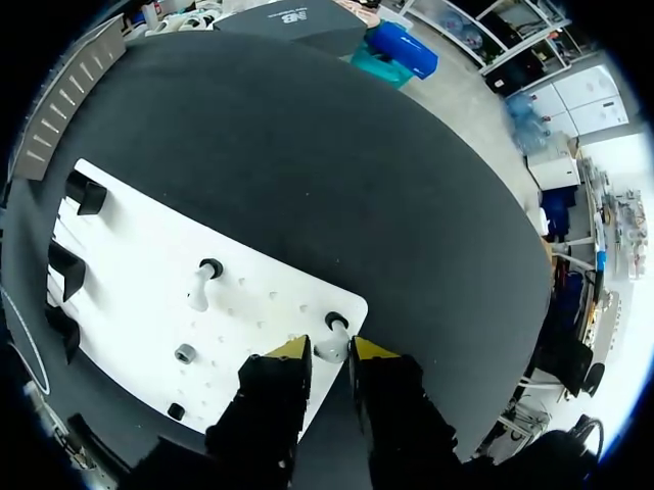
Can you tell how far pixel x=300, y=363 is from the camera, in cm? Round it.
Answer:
Depth: 8 cm.
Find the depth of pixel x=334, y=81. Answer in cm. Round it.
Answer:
It's about 14 cm away.
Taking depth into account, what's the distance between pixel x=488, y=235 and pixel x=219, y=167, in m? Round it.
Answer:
~0.25 m
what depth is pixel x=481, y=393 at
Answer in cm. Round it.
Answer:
About 19 cm.
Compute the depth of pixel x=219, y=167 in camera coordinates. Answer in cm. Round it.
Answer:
12 cm or so.
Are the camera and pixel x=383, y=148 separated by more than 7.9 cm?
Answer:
yes
